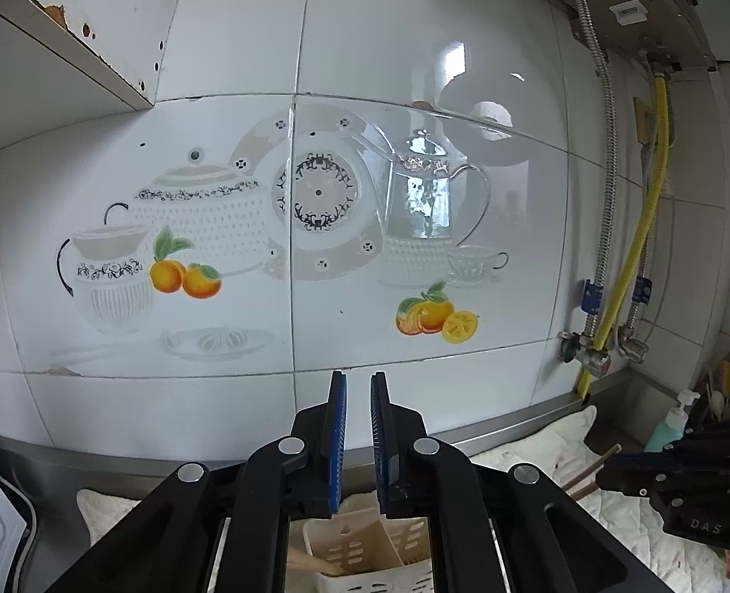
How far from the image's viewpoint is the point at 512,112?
0.292 meters

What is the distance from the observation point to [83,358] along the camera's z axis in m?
0.229

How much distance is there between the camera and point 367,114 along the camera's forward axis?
254 mm

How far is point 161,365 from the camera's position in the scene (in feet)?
0.848

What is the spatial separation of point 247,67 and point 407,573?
16.66 inches

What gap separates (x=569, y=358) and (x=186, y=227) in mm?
501

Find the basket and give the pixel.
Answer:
(371,582)

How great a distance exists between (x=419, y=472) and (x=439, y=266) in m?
0.259

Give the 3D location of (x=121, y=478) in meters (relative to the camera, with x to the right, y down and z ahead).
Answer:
(-0.272, 0.204, 0.247)

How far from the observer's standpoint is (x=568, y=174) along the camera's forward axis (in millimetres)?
336

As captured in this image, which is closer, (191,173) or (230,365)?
(191,173)

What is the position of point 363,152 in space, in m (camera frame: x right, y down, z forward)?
(-0.001, -0.124, 0.263)

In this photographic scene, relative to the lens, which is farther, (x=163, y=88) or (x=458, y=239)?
(x=458, y=239)

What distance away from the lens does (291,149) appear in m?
0.245

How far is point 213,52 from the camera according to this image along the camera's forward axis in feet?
0.648

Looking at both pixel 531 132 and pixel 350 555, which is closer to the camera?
pixel 350 555

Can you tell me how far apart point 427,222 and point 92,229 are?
1.014ft

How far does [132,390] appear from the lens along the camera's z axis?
0.254m
